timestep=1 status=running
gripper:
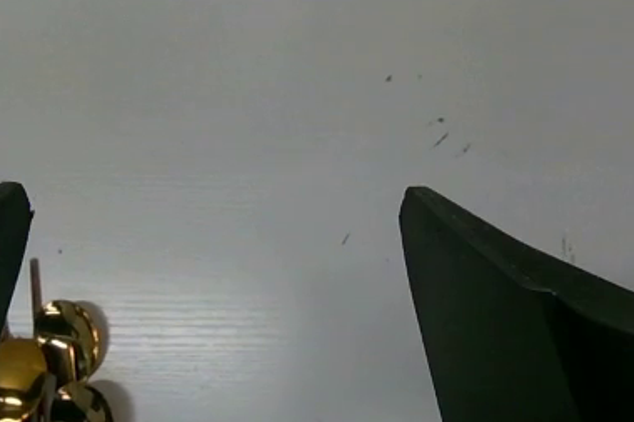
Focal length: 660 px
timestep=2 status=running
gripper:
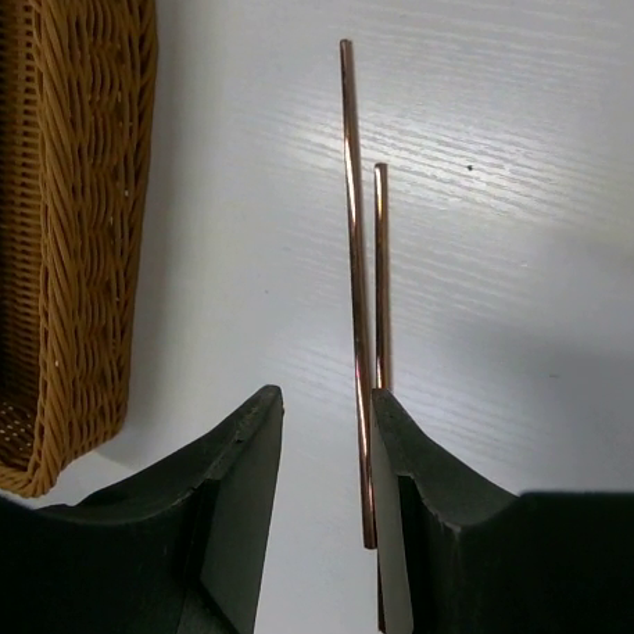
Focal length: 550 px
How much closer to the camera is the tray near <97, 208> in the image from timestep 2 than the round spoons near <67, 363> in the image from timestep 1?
10.7 centimetres
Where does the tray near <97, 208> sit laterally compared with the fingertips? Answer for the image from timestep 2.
11.4 centimetres left
